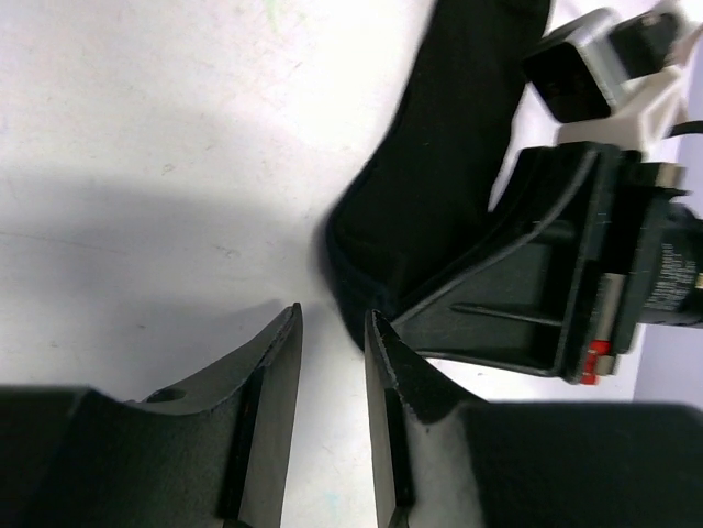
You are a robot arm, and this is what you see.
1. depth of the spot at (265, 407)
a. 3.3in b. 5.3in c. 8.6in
a.
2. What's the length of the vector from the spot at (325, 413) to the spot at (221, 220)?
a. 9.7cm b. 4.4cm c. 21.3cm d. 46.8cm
a.
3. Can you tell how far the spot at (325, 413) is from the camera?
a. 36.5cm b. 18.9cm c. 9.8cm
b.
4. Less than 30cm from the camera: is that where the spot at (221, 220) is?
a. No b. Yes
b.
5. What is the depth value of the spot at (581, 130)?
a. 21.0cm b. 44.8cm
a.
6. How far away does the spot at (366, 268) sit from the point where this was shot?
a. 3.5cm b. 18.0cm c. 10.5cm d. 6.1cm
b.
